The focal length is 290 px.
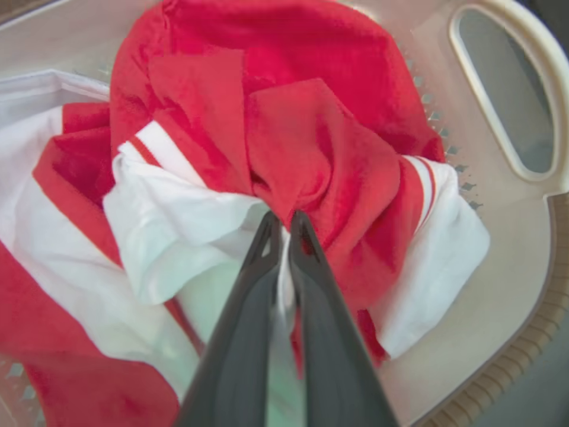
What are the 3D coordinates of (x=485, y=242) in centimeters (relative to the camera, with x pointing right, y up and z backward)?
(11.3, -1.6, -16.3)

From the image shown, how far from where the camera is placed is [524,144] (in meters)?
0.341

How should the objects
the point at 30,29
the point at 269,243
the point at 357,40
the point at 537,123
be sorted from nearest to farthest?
the point at 269,243 < the point at 30,29 < the point at 357,40 < the point at 537,123

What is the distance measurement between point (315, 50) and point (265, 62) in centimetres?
3.1

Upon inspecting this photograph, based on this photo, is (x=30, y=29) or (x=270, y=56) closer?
(x=30, y=29)

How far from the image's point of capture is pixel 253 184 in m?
0.116

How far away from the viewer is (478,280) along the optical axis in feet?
0.567

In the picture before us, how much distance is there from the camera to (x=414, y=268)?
14.6 cm

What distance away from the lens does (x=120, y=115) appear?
5.14 inches

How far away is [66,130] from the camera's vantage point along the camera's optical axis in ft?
0.459

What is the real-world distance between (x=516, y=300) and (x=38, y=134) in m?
0.256

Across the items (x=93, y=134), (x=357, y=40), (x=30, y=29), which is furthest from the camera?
(x=357, y=40)

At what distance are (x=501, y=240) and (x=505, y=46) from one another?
0.316m

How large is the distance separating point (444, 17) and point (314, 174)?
0.414 feet

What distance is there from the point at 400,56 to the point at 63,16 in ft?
0.591

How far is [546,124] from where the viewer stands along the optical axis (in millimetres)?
349

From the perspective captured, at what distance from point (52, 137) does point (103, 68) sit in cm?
4.5

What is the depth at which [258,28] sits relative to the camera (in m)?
0.155

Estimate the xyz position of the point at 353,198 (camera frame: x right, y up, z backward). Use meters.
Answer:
(0.028, 0.006, -0.117)

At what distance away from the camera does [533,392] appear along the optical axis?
12.72 inches

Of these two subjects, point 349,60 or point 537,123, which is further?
point 537,123

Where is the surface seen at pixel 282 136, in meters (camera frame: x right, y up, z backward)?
(-0.001, 0.033, -0.120)

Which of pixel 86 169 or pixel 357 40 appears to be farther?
pixel 357 40
